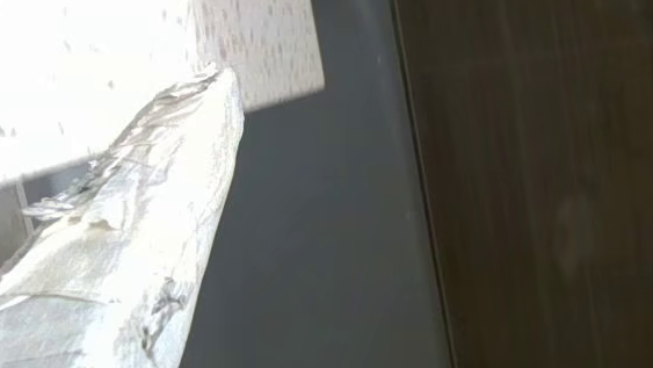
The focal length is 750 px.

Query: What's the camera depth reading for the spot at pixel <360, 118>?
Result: 112.0cm
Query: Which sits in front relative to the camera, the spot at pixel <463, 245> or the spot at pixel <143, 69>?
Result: The spot at pixel <143, 69>
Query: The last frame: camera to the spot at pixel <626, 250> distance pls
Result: 118.6cm
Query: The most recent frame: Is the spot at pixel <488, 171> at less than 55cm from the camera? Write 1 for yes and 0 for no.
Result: 0
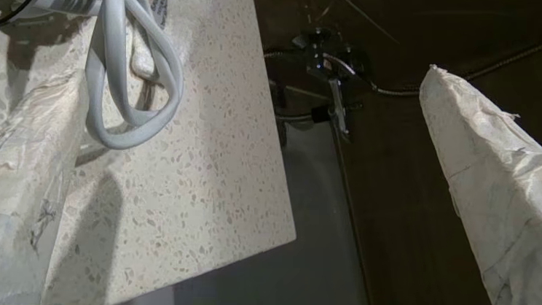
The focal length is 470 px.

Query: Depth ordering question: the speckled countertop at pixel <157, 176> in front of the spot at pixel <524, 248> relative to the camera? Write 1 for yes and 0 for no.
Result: 0
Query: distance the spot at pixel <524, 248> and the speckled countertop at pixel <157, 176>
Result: 18.3cm
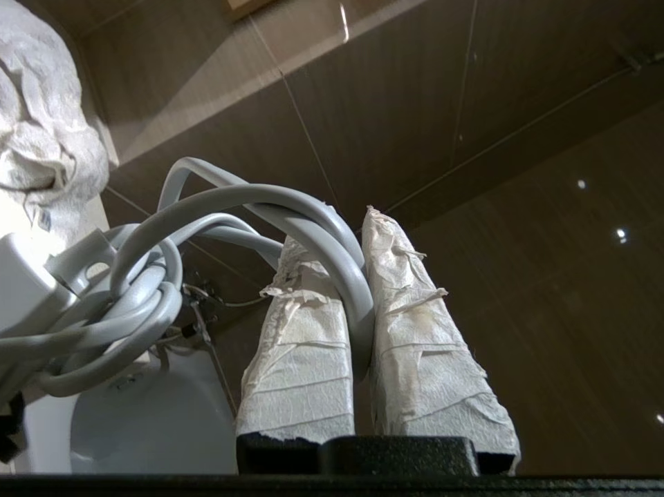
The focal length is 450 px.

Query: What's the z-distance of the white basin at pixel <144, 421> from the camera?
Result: 109.6cm
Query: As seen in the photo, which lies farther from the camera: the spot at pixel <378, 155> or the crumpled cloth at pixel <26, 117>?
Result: The spot at pixel <378, 155>
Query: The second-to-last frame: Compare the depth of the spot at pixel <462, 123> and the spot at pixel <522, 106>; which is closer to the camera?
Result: The spot at pixel <462, 123>
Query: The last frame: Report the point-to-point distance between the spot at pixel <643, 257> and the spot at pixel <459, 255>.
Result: 48.7cm
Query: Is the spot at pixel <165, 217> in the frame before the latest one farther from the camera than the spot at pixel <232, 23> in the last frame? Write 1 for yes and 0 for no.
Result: 0
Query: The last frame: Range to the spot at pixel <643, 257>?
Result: 127.2cm
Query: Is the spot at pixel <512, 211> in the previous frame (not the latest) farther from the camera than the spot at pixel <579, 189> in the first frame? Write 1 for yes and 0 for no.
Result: 0
